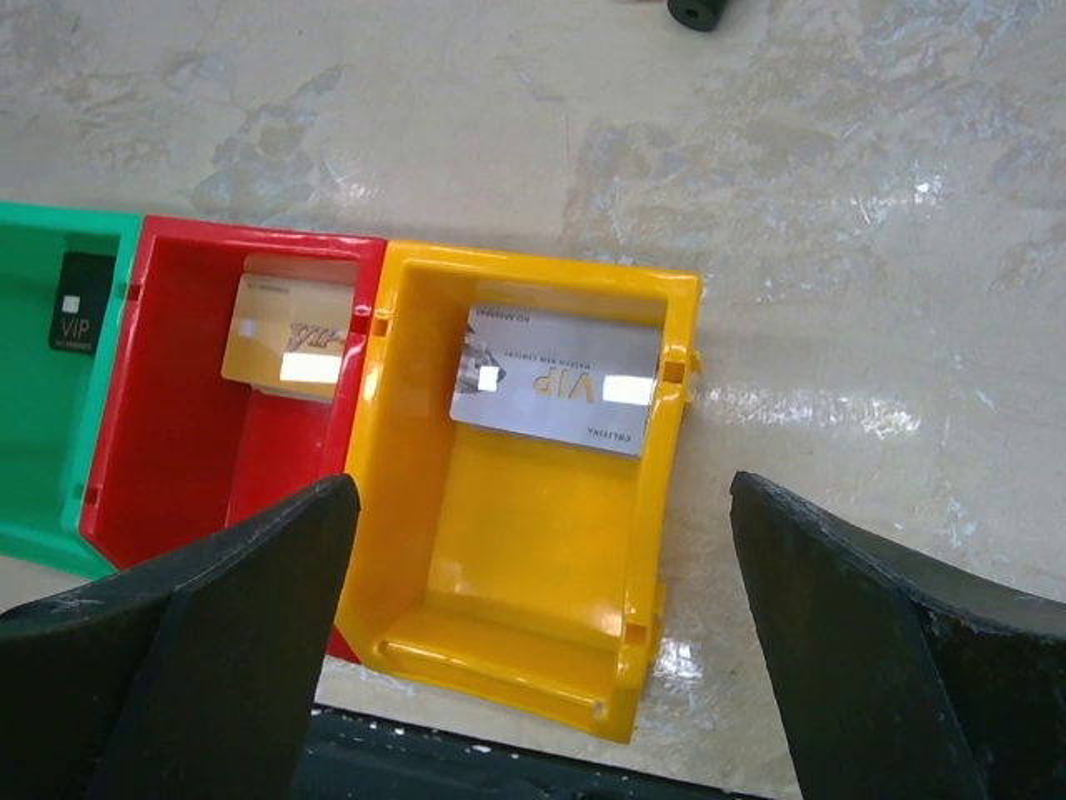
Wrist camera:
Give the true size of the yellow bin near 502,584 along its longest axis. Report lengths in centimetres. Around 17.6 centimetres.
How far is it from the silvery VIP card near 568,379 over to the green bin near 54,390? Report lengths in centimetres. Around 29.8 centimetres.
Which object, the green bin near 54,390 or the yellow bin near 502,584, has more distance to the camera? The green bin.
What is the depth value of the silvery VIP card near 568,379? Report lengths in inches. Around 11.0 inches.
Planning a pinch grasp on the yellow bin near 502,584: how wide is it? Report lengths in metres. Around 0.118 metres.
